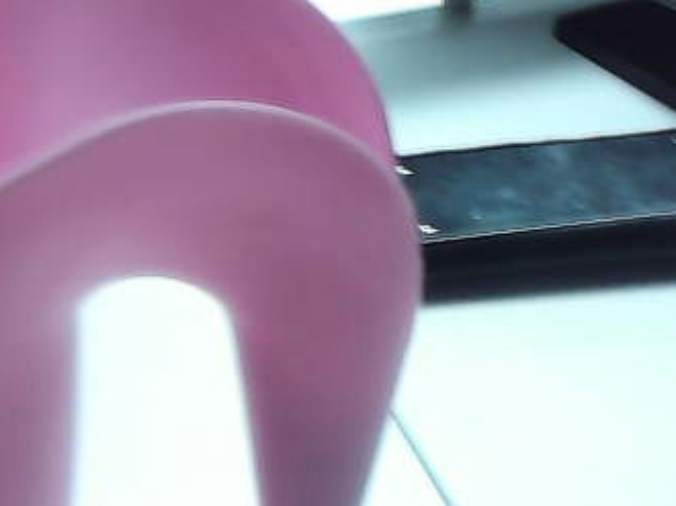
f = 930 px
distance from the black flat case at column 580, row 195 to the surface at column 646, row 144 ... 5.8 centimetres.
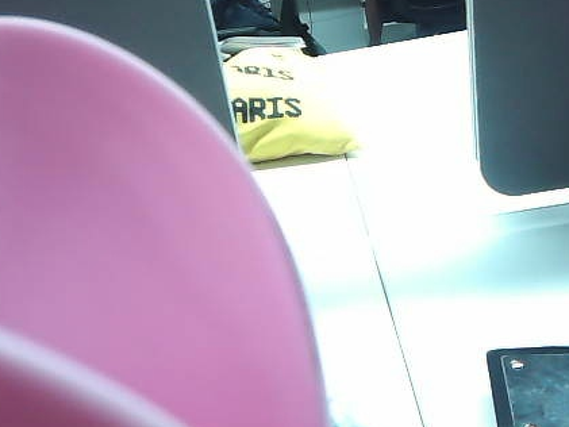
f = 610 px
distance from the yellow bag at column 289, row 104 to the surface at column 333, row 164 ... 9.1 centimetres.
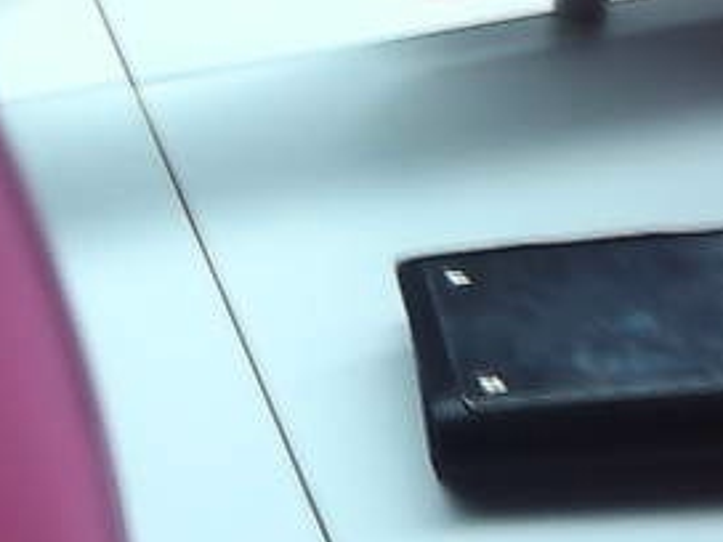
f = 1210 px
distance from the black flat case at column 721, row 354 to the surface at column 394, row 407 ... 8.4 centimetres.
